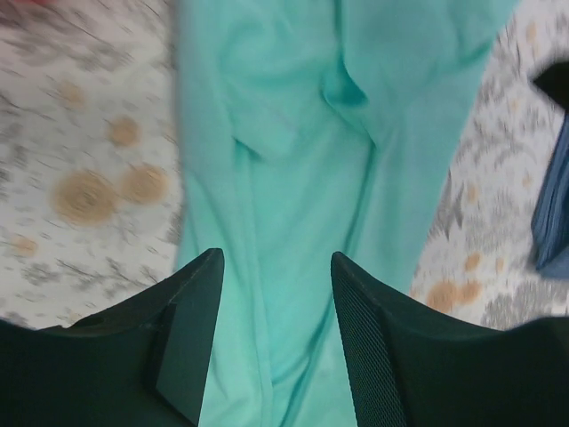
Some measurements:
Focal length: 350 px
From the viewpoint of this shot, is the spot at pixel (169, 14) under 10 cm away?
No
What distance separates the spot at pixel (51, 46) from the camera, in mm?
215 mm
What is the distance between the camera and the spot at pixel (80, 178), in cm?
24.0 cm
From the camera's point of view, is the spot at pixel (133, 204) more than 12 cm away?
Yes
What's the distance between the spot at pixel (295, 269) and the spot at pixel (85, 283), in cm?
16.8 cm
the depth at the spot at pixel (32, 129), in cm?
22.3 cm
